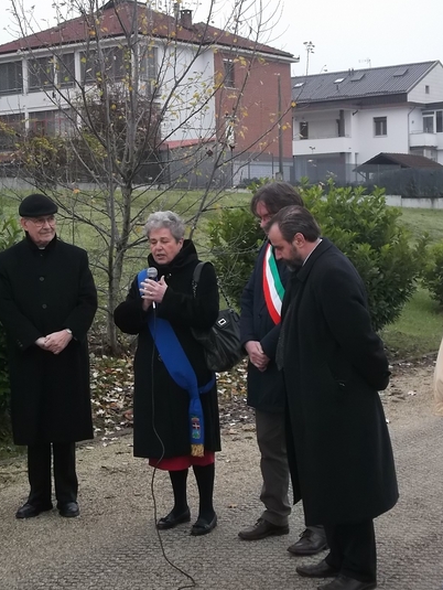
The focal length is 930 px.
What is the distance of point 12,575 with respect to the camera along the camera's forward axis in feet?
16.8

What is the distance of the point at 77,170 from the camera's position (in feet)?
34.2

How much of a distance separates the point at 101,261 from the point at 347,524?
6401mm

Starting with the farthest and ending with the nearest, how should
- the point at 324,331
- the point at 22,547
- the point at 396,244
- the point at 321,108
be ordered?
the point at 321,108, the point at 396,244, the point at 22,547, the point at 324,331

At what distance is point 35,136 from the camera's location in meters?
10.6

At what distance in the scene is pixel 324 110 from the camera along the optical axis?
68.8 meters

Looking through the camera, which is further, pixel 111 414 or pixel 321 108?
pixel 321 108

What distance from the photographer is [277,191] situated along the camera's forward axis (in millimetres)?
5491

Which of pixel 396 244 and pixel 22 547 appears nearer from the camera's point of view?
pixel 22 547

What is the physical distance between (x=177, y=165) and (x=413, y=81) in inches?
2468

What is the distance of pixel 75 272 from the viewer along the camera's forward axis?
6.35 metres

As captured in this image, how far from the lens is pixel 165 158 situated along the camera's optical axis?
10726mm

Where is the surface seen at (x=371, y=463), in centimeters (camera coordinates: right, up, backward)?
(76, -85, -469)

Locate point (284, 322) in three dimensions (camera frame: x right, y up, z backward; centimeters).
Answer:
(34, -15, -499)

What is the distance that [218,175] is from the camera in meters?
10.6

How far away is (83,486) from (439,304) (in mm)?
12261

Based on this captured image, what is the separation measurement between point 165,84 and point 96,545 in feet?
18.7

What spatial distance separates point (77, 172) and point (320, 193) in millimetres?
3652

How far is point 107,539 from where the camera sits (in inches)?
224

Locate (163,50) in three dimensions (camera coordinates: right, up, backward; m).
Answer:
(-0.61, 2.58, -9.81)

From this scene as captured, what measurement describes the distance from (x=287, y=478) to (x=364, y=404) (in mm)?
1174

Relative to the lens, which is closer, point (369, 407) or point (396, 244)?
point (369, 407)

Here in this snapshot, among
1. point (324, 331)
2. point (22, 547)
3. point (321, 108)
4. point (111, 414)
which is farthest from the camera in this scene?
point (321, 108)
